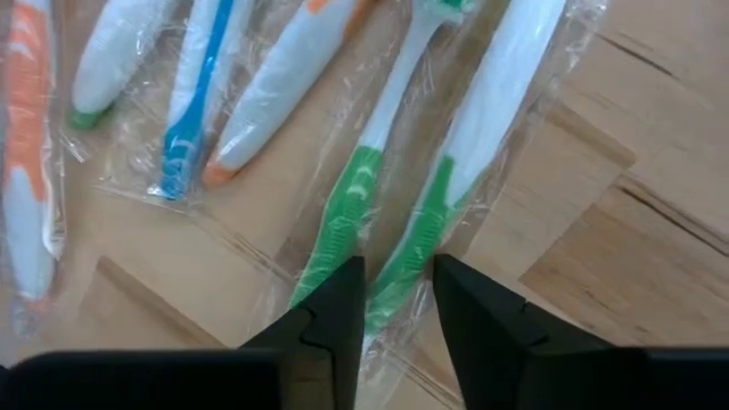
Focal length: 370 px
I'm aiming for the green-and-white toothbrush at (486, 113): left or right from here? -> Right, judging by the image.
